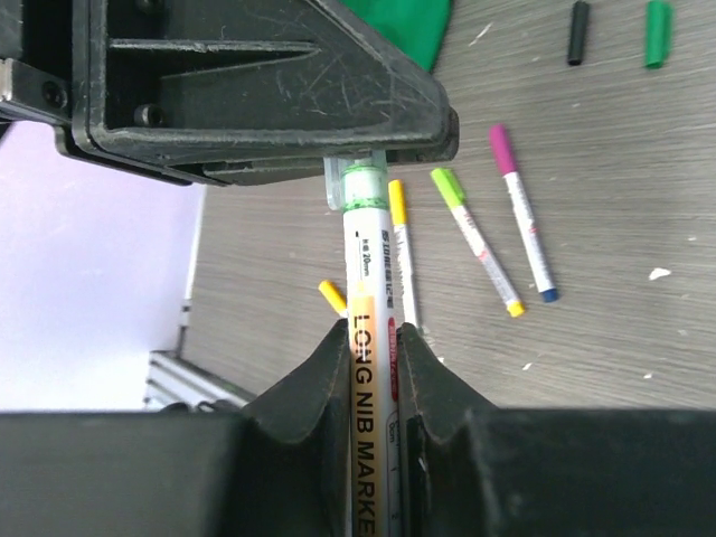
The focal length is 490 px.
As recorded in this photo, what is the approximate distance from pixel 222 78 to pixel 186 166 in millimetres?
34

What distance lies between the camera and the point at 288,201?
562 millimetres

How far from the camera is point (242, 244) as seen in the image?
623 mm

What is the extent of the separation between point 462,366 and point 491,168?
6.22 inches

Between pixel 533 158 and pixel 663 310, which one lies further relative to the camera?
pixel 533 158

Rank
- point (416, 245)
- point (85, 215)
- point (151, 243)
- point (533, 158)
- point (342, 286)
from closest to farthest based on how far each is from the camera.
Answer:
1. point (533, 158)
2. point (416, 245)
3. point (342, 286)
4. point (85, 215)
5. point (151, 243)

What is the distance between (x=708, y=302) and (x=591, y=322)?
0.068 metres

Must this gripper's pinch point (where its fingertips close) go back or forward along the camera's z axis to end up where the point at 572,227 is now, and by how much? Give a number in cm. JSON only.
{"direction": "forward", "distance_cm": 17.8}

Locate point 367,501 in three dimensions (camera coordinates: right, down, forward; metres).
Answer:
(0.002, 0.051, 0.104)

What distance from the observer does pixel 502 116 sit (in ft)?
1.228

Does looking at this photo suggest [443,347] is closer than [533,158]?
No

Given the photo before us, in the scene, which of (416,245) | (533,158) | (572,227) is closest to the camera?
(572,227)

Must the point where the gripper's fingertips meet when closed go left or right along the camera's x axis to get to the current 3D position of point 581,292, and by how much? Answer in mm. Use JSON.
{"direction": "right", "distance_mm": 146}

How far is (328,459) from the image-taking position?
6.7 cm

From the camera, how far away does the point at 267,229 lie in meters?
0.586

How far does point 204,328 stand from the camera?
67.0 cm

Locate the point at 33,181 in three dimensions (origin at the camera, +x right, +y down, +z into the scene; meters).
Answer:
(-0.412, -0.110, 0.634)

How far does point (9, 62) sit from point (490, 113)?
0.340 m

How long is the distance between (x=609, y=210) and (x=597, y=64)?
0.104 metres

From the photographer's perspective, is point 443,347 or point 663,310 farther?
point 443,347

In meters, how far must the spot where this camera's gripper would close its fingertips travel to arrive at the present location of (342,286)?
0.335

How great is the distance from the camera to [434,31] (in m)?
0.418

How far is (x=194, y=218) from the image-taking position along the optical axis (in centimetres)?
79.0

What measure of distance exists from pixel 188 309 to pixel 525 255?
549 mm

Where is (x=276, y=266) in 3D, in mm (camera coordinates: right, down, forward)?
(-93, -2, 566)

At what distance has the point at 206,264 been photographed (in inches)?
26.94

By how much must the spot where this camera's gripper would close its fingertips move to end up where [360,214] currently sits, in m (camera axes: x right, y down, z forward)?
(-0.005, -0.033, -0.034)
